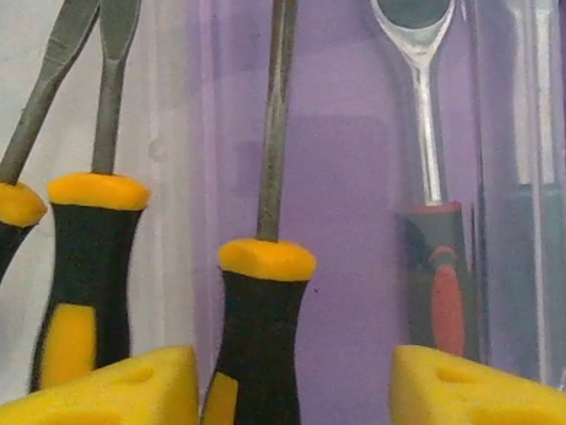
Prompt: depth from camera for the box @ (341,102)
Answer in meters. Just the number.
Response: 0.177

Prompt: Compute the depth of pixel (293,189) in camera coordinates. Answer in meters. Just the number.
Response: 0.179

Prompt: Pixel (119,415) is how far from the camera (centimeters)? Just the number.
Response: 7.1

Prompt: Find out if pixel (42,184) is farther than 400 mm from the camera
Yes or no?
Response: No.

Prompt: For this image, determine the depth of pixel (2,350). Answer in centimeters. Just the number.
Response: 19.0

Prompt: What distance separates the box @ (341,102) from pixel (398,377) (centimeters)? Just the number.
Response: 10.7

